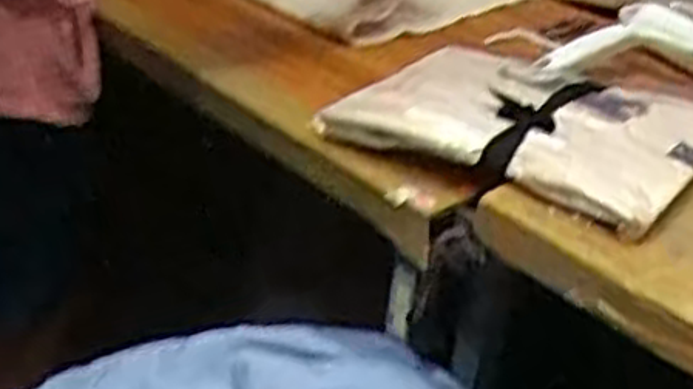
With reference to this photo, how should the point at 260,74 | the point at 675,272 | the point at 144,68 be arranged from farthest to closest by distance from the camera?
the point at 144,68, the point at 260,74, the point at 675,272

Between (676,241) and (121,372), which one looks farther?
(121,372)

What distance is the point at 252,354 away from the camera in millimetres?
766

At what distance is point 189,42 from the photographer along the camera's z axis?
3.235 feet

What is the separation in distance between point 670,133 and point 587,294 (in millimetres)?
178

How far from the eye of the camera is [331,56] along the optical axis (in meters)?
0.937

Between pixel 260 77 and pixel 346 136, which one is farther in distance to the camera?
pixel 260 77

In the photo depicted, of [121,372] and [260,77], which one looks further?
[260,77]

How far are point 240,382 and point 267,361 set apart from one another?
0.024m

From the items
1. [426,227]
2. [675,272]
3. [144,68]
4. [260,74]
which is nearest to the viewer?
[675,272]

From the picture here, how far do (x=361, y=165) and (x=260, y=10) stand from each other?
0.336 metres

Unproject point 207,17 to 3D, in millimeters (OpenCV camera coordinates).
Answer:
(-129, -164, 985)

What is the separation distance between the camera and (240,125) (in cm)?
89.8

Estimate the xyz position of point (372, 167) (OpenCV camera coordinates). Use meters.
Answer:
(0.018, -0.018, 0.719)

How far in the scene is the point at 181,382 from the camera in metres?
0.760

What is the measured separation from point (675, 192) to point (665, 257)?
59 millimetres

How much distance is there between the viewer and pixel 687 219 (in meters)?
0.693

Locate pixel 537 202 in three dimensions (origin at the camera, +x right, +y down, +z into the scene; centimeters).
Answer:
(12.5, 0.6, 68.7)

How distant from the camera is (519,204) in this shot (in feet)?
2.245

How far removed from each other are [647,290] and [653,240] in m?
0.044

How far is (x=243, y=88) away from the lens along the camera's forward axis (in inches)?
35.53

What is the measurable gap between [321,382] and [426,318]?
0.086 metres

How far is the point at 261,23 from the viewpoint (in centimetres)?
100.8
